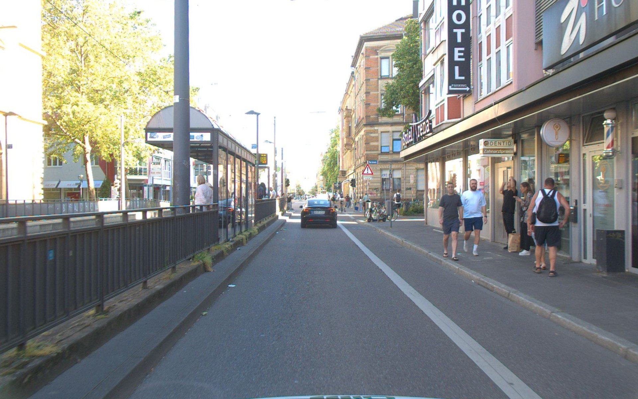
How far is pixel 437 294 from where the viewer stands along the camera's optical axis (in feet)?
28.6

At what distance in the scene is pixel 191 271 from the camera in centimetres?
844

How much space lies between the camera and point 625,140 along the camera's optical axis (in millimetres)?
9672

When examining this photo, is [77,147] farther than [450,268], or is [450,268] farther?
[77,147]

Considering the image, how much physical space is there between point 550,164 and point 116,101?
4156cm

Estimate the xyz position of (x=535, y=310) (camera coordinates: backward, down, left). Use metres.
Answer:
(-7.61, 1.54, -2.99)

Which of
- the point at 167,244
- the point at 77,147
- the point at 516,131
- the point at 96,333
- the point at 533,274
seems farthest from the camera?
the point at 77,147

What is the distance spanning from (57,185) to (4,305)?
63.8 m

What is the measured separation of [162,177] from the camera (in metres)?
69.2

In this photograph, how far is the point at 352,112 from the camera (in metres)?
68.9

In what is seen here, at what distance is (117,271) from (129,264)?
0.35 m

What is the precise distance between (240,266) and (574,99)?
6.99 metres

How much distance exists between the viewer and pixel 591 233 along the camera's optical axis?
10966 mm

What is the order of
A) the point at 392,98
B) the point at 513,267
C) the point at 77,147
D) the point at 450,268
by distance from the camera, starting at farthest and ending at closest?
the point at 77,147, the point at 392,98, the point at 450,268, the point at 513,267

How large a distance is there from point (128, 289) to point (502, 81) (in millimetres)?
11167

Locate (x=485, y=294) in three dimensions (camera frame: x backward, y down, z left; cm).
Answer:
(-873, 152, -263)

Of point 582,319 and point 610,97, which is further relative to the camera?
point 610,97

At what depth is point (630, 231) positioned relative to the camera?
960 centimetres

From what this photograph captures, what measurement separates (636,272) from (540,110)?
11.4 feet

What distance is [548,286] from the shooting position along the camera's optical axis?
29.5 feet

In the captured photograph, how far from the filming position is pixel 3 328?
348 cm

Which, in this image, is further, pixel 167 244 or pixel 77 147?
pixel 77 147

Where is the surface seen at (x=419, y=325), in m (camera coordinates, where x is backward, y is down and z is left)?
(-6.58, 1.51, -1.16)
